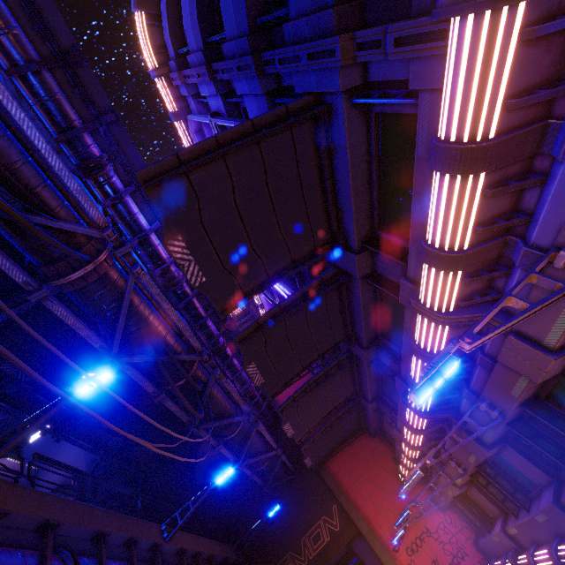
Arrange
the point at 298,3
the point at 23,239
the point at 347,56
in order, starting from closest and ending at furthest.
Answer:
the point at 347,56
the point at 298,3
the point at 23,239

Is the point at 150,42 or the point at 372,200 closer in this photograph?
the point at 372,200

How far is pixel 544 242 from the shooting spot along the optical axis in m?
4.45

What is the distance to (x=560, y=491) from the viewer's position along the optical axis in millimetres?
7289

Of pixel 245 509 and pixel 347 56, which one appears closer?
pixel 347 56

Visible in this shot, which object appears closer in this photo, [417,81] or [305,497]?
[417,81]

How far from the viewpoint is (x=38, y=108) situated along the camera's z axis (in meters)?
7.46

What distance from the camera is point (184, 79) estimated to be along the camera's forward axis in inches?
435

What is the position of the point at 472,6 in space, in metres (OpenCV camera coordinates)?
(1.99, -2.89, 2.96)

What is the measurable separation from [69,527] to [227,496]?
49.2 feet

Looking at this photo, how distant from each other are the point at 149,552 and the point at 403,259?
45.0ft

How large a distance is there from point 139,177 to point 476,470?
1435cm

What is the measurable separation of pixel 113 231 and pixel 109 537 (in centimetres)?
933

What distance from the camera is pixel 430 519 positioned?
48.5ft

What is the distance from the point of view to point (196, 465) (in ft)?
63.1

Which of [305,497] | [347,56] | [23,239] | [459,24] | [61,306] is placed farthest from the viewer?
[305,497]

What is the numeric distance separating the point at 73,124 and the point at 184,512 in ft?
55.8

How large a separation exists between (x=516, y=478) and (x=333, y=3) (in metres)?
13.8

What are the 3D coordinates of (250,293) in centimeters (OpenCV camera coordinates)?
(-89, 31, 782)

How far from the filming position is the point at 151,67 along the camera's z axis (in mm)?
12195

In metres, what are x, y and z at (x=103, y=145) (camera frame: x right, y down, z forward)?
(-5.85, -4.49, 9.24)

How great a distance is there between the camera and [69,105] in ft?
25.8

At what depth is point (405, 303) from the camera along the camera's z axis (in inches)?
295
